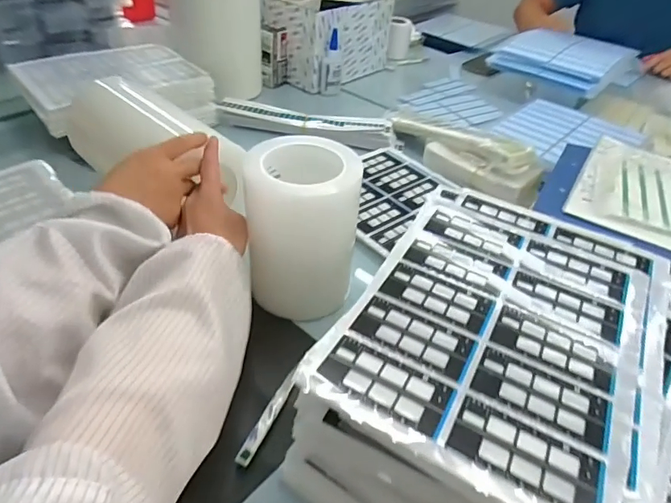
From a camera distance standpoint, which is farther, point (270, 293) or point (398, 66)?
point (398, 66)

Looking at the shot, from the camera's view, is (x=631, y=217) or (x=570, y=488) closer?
(x=570, y=488)

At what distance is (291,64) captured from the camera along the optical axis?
97.7 centimetres

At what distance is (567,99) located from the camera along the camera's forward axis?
1.035 meters

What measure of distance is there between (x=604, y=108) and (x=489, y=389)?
36.33 inches

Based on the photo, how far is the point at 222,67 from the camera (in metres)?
0.831

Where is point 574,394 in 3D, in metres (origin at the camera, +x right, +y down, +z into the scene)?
(0.167, 0.099, 0.327)

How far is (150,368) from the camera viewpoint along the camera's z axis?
1.041 feet

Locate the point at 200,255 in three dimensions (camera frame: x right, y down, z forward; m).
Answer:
(-0.115, 0.003, 0.399)

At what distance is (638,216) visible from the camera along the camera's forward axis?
0.534m

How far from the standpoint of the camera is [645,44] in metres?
1.382

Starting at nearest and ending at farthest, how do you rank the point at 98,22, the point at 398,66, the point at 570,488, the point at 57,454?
the point at 57,454, the point at 570,488, the point at 98,22, the point at 398,66

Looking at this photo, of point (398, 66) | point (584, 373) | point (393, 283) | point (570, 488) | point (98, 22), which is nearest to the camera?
point (570, 488)

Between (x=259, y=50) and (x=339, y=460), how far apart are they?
0.803m

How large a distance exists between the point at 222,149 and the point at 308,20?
19.82 inches

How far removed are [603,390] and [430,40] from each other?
1.184 metres

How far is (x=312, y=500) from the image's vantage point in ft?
1.211

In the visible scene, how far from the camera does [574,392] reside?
32.8 centimetres

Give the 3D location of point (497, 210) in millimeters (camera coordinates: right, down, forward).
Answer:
(171, -43, 494)

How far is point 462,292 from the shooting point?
397mm

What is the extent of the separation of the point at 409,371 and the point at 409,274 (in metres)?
0.103

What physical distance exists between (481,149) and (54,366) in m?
0.605

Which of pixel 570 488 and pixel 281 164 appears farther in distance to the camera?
pixel 281 164
